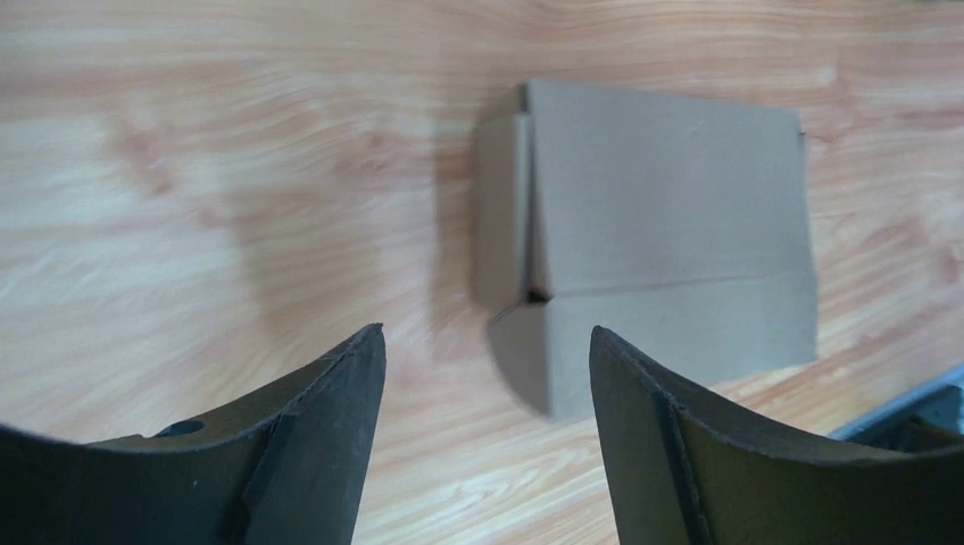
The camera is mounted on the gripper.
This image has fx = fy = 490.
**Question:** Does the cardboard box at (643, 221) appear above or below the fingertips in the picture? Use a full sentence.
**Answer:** The cardboard box at (643, 221) appears above the fingertips in the picture.

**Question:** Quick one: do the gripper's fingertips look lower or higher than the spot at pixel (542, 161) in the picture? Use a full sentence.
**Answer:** In the picture, the gripper's fingertips appear lower than the spot at pixel (542, 161).

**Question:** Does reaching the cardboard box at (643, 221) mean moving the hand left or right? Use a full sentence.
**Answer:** The side of the gripper that the cardboard box at (643, 221) is on is the right.

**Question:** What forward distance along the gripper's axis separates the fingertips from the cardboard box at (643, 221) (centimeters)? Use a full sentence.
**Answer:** Measured along the approach axis, the fingertips are short of the cardboard box at (643, 221) by 7.5 centimeters.

